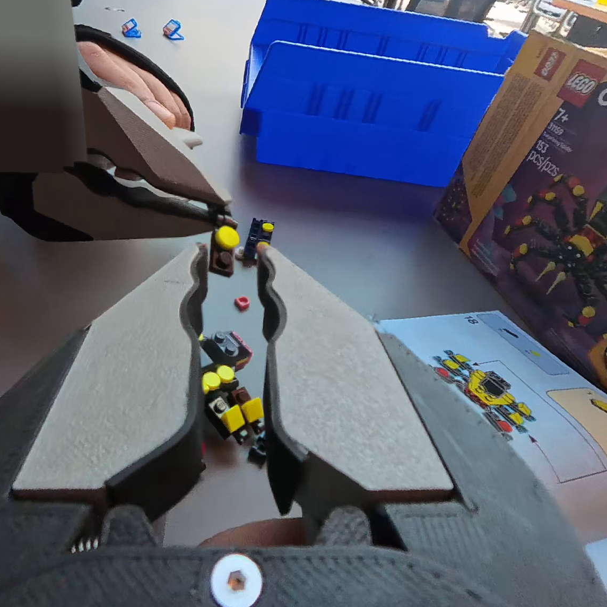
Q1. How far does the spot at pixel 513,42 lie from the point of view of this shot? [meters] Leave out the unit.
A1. 0.508

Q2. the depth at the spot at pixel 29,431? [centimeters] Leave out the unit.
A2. 6.6

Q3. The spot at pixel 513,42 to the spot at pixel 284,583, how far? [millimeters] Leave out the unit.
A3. 604

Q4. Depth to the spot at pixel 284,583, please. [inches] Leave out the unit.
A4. 2.0

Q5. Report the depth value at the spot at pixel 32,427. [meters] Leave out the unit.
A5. 0.067

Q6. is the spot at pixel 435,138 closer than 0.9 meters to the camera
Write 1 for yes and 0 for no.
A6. 1

